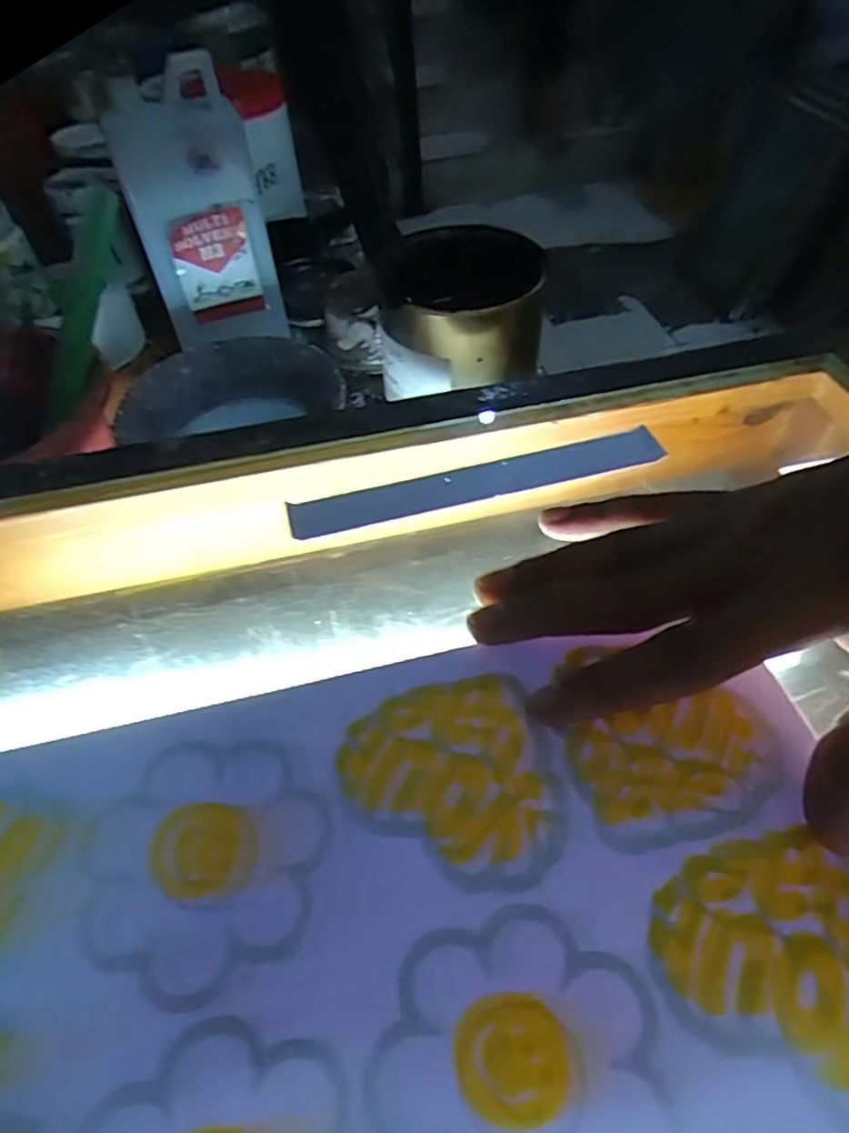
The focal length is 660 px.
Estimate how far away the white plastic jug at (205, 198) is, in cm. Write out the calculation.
Edge pixels: (170, 55), (259, 337)
Real size ≈ 23.1 cm
Size in pixels = √((259 - 170)² + (337 - 55)²) = 296 px
Depth = focal length · real size / size in pixels = 660 · 23.1 / 296 = 51.5 cm
